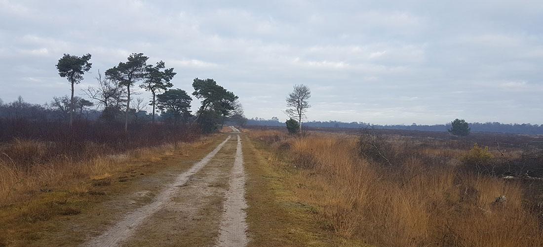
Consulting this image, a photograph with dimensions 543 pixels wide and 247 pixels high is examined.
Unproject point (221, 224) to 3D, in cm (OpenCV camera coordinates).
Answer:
(-95, 193, 614)

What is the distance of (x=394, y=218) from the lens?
22.9 ft

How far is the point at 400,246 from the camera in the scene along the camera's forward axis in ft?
18.5

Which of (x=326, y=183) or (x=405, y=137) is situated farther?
(x=405, y=137)

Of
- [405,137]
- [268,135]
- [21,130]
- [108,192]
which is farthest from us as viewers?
[405,137]

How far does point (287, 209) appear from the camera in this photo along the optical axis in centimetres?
753

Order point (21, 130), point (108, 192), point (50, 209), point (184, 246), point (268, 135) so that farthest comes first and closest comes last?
point (268, 135) → point (21, 130) → point (108, 192) → point (50, 209) → point (184, 246)

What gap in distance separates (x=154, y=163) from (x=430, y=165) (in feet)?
43.1

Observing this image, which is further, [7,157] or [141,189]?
[7,157]

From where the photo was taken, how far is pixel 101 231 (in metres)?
5.39

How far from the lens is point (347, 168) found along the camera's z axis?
442 inches

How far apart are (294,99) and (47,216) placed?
45124 millimetres

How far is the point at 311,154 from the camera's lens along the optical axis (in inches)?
698

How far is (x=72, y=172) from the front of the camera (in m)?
10.3

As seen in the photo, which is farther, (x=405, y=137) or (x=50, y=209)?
(x=405, y=137)

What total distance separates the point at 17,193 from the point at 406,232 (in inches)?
339

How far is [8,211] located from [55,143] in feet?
36.6

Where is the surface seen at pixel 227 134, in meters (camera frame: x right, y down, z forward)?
(-8.33, 2.09, 60.44)

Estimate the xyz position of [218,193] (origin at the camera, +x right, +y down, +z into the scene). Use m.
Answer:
(-1.52, 1.99, 9.16)

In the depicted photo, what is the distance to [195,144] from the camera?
2883cm

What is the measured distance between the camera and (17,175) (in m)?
8.70

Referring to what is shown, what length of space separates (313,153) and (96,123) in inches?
906

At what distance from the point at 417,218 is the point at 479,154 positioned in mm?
13358
